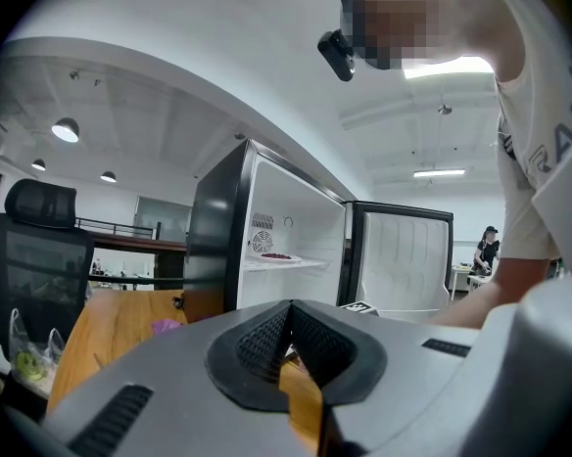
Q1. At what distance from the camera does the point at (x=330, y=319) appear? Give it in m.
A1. 0.073

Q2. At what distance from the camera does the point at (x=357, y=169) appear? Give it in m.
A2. 3.115

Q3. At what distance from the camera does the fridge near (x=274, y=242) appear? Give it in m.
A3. 0.539

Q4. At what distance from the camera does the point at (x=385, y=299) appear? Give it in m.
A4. 0.417

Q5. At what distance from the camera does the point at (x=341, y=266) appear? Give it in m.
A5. 0.477

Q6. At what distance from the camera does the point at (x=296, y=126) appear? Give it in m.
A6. 1.502

